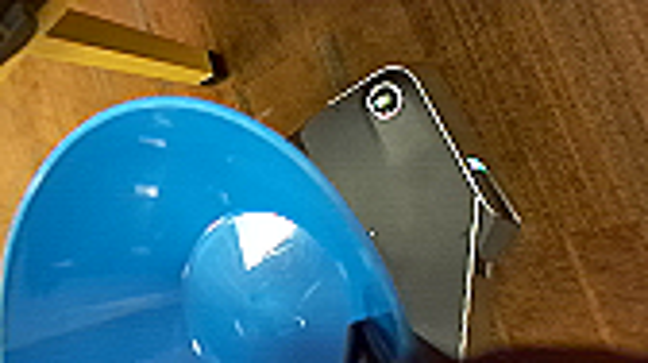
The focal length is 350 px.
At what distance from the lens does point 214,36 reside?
106.2 centimetres

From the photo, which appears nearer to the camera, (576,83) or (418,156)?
(418,156)

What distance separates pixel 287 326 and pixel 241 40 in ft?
3.286

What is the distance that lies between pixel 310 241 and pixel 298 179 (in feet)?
0.150

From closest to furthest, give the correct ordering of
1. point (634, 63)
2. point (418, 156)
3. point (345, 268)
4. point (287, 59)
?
point (345, 268) → point (418, 156) → point (634, 63) → point (287, 59)

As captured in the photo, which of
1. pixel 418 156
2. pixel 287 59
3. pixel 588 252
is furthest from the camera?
pixel 287 59

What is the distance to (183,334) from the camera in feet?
0.610

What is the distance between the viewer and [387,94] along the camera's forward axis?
0.532m

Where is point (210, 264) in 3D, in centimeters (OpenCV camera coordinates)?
(-6.1, 4.5, 18.8)

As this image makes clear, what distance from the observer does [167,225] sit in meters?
0.179

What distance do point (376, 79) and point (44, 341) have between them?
0.509 metres

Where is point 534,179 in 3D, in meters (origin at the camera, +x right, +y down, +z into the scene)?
(0.427, -0.004, 0.705)

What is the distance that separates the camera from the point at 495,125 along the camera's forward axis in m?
0.725

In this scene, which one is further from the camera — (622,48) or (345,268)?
(622,48)

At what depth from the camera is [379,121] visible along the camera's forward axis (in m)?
0.549

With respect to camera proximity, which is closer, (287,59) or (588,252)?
(588,252)

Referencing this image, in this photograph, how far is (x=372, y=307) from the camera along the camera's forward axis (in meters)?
0.126

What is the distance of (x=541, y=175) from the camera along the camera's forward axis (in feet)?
2.289

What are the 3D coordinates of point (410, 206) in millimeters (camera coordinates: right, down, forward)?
(132, 38, 526)

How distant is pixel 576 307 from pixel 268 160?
0.815m

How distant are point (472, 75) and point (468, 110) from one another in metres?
0.072

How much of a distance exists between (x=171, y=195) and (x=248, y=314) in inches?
2.80

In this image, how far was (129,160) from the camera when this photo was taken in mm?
152
